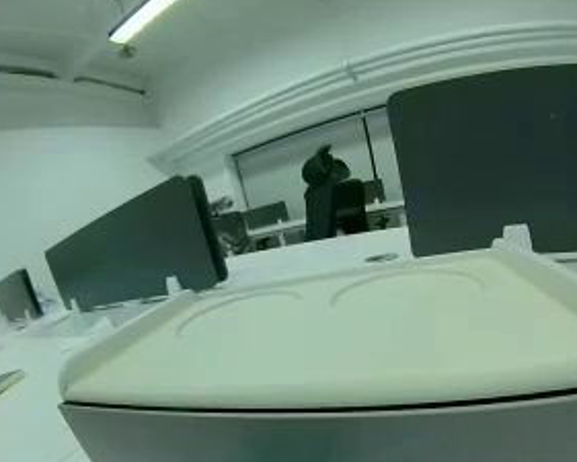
Find the cream lid and give the pixel. Format: JSON
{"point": [374, 331]}
What's the range from the camera to pixel (214,155) (feet)? Format: JSON
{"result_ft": 14.0}
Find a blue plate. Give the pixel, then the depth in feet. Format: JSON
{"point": null, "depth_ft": null}
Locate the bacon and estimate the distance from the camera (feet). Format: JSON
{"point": null, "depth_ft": null}
